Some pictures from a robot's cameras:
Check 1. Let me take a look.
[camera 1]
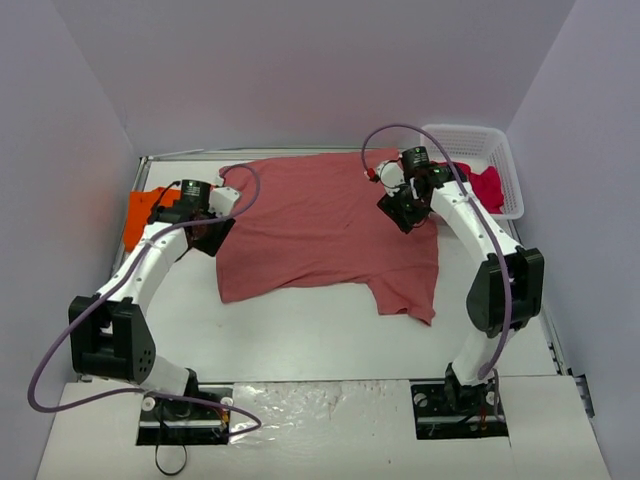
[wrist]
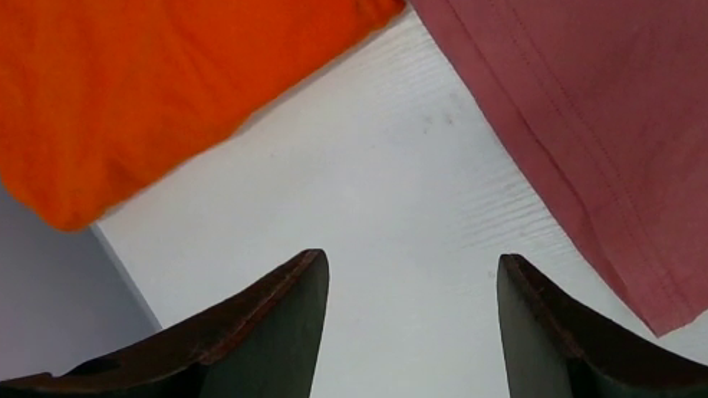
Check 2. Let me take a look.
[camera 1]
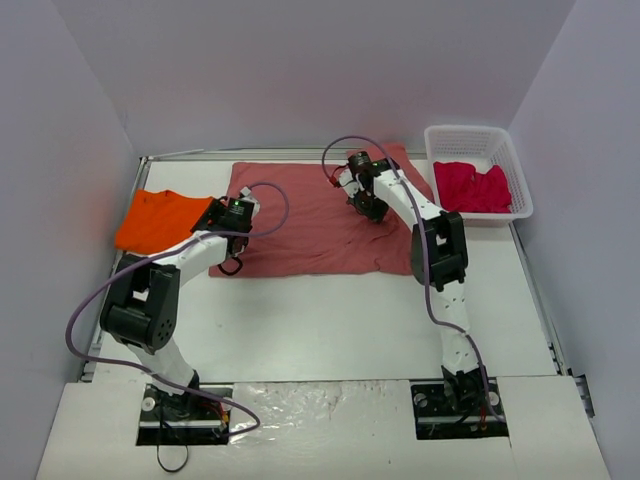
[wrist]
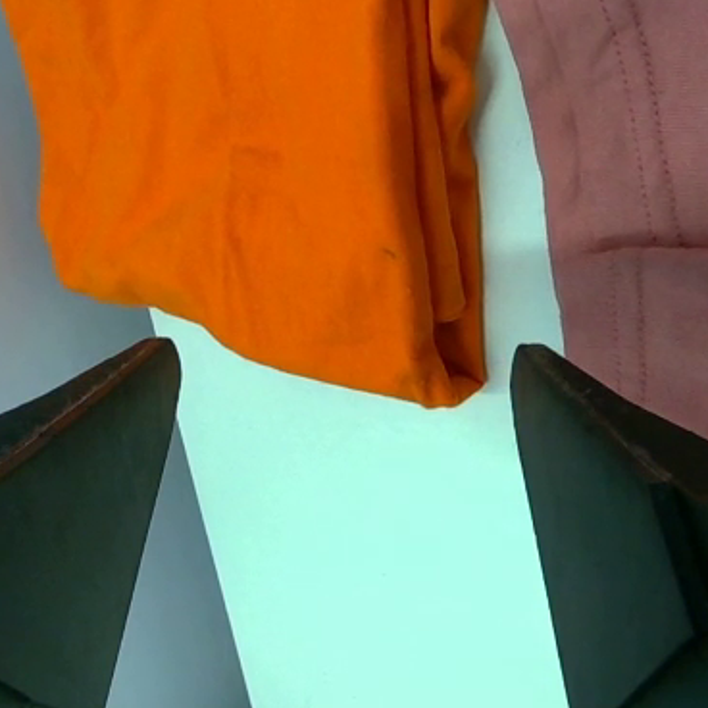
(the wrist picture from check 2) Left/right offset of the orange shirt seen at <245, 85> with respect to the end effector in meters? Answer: 0.038 metres to the left.
